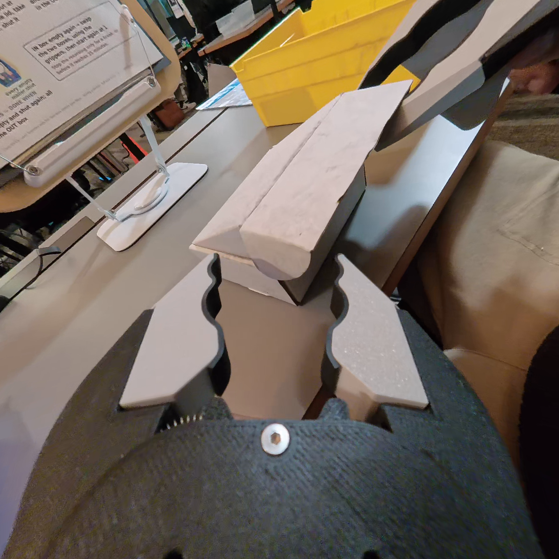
Q: From the camera, how far is the mailer box at (305, 193)? (in centimetres) Round it.
A: 14
Q: The mailer box at (305, 193) to the worktop at (90, 302), how far? (in centimetres) Round it.
A: 35
Q: So how much further back is the spot at (424, 275) than the spot at (417, 12), then? (in centimetres) Round it.
A: 13
Q: If I'm looking through this camera, how far away is the worktop at (90, 302)? (in centimetres) Round it.
A: 33
Q: Tell me how far into the scene the spot at (182, 289) sits, measured from the camera. (in centimetres) Round it.
A: 10
